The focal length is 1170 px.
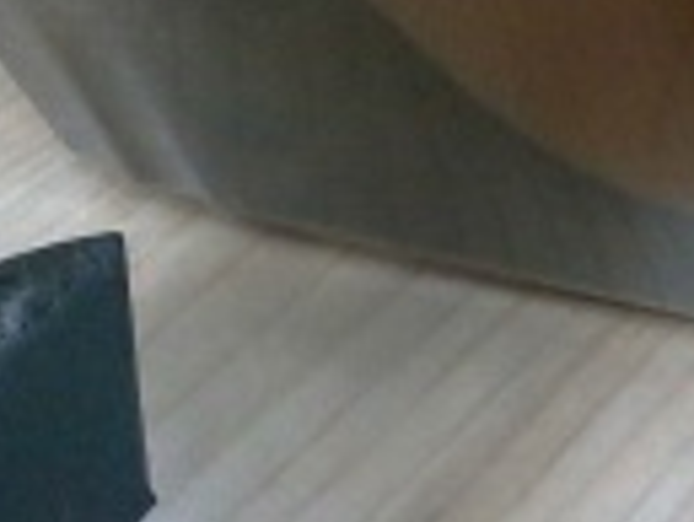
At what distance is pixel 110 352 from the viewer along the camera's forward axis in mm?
99

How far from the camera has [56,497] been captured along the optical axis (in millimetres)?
90

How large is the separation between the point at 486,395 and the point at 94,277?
6.0 centimetres

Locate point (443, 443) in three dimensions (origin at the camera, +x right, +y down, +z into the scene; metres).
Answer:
(0.012, 0.022, 0.138)

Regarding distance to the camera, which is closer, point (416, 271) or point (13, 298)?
point (13, 298)

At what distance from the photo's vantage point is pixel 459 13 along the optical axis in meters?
0.093

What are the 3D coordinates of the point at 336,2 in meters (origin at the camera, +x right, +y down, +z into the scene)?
(-0.001, -0.021, 0.096)

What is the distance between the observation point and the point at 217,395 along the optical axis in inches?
5.64

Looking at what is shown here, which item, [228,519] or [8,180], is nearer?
[228,519]

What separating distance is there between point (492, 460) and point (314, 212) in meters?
0.037

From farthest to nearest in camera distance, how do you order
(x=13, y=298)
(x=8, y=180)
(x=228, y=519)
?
(x=8, y=180)
(x=228, y=519)
(x=13, y=298)

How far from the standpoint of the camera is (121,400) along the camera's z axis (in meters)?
0.101

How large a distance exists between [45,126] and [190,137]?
0.032 meters

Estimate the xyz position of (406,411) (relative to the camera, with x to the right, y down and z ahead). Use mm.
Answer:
(7, 18, 140)

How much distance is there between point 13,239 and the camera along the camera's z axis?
0.155 meters

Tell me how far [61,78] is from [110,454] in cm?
5.6

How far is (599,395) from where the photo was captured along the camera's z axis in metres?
0.139

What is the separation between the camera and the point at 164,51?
5.06 inches

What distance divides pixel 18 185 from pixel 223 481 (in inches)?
1.94

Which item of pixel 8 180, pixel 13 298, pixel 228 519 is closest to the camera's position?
pixel 13 298

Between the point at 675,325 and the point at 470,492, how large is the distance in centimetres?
3.4

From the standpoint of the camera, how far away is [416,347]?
14.4cm

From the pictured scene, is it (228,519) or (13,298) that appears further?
(228,519)
